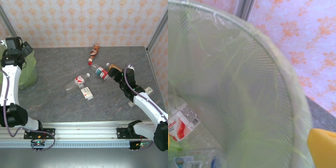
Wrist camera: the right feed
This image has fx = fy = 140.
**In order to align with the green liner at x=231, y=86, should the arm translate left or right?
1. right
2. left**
2.

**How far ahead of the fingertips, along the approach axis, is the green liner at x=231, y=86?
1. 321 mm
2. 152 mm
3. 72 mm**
2.

